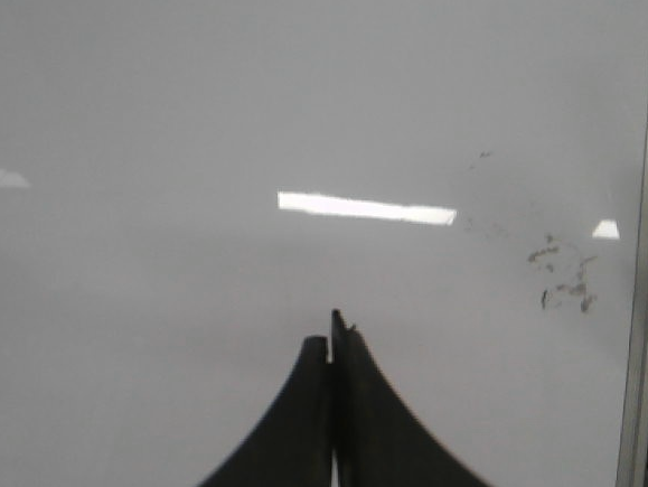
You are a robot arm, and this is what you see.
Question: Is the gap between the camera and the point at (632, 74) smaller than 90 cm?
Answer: yes

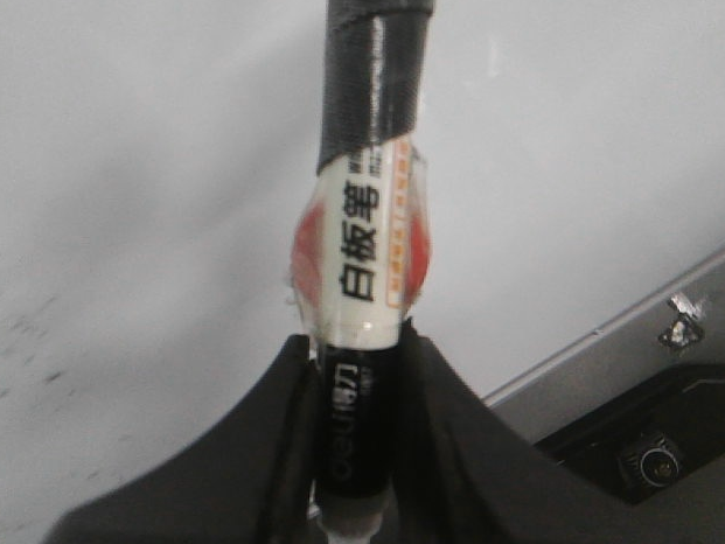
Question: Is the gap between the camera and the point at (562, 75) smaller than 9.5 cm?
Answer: no

